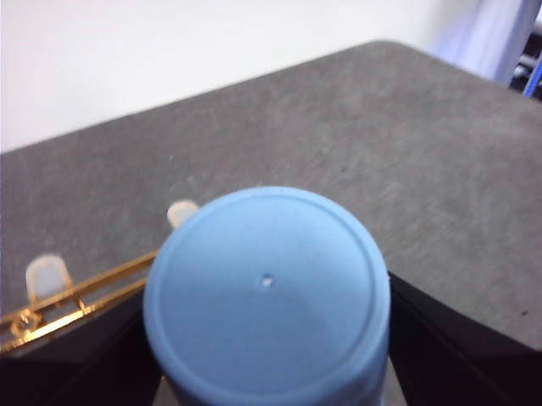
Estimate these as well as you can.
[request] how far away is the surface at column 363, row 63 from the camera in this shot
Measure in mm. Answer in a sentence.
[reply] Looking through the camera, the surface at column 363, row 63 is about 714 mm away.
[request] Estimate the distance from the camera to the surface at column 195, row 117. Measure in mm. Answer in a sentence.
[reply] The distance between the lens and the surface at column 195, row 117 is 582 mm.
[request] Find the real distance, not the image one, between the surface at column 518, row 17 and the surface at column 195, row 117. Measure in mm. Answer in a sentence.
[reply] As the crow flies, the surface at column 518, row 17 to the surface at column 195, row 117 is 1039 mm.
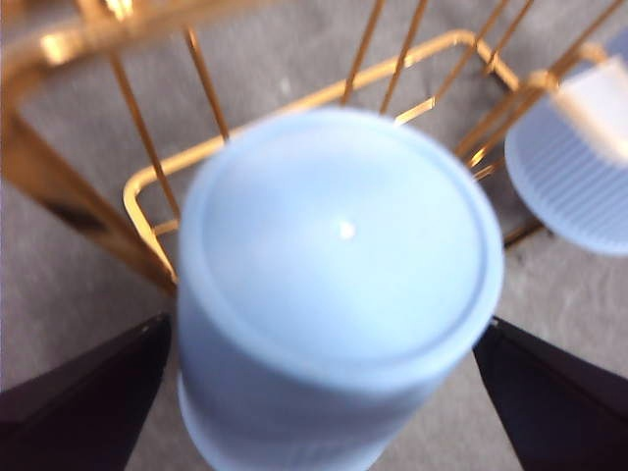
[request] how far away is the surface at column 519, row 197 from the camera in this shot
Measure in mm. Answer in a sentence.
[reply] Looking through the camera, the surface at column 519, row 197 is about 250 mm away.
[request] Estimate the distance from the camera to the surface at column 520, row 210. Measure in mm. Answer in a sentence.
[reply] The distance between the lens and the surface at column 520, row 210 is 248 mm.
[request] Find the real distance, not the image one, between the surface at column 520, row 210 and the surface at column 381, row 21. Measure in mm. Answer in a sentence.
[reply] As the crow flies, the surface at column 520, row 210 to the surface at column 381, row 21 is 144 mm.
